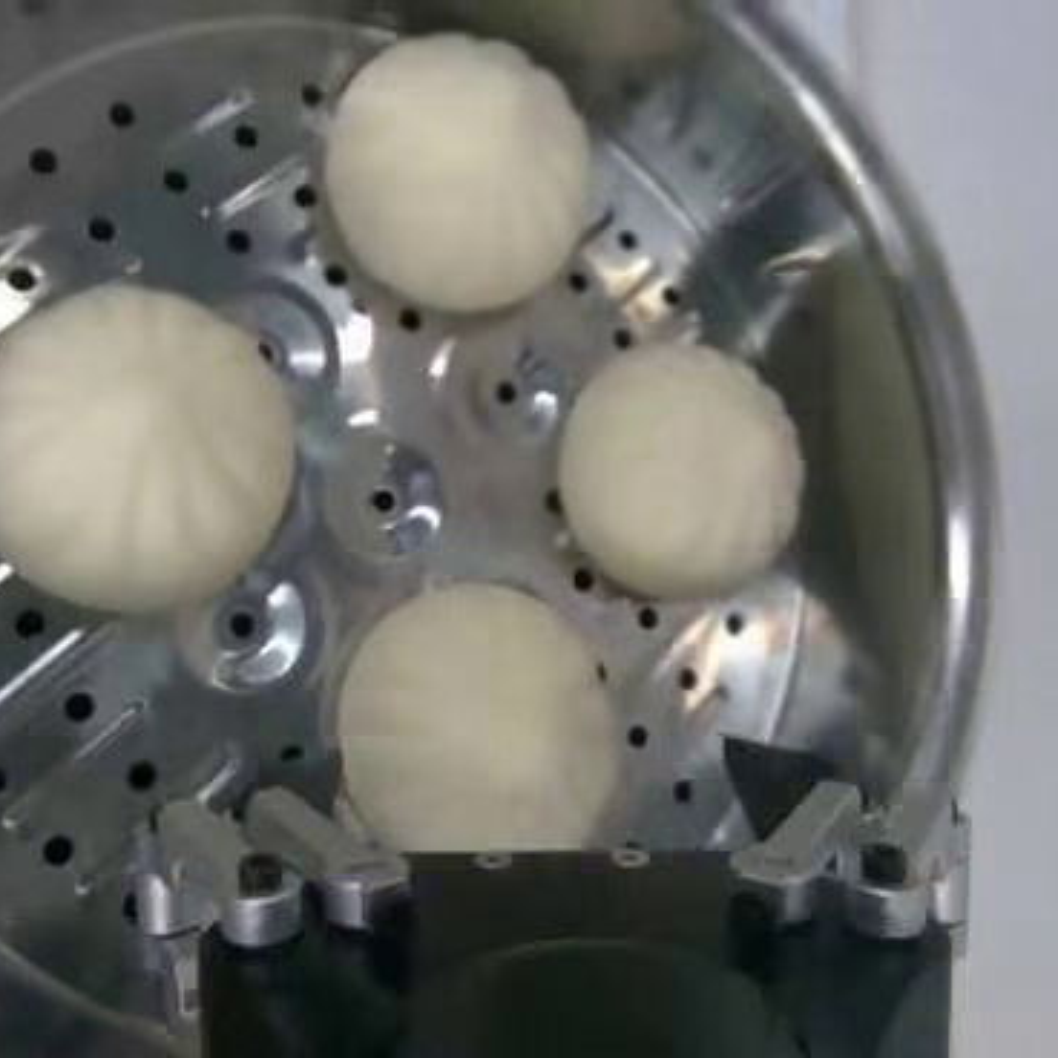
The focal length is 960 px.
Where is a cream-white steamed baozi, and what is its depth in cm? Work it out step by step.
Pixel: (127, 438)
Edges: (57, 592), (200, 307)
Size in pixels = sqrt((200 - 57)^2 + (592 - 307)^2) = 319 px
True size ≈ 6.9 cm
Distance = focal length * true size / size in pixels = 960 * 6.9 / 319 = 20.8 cm
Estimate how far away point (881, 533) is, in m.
0.256
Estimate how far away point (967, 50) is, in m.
0.457
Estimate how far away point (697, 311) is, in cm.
29.1
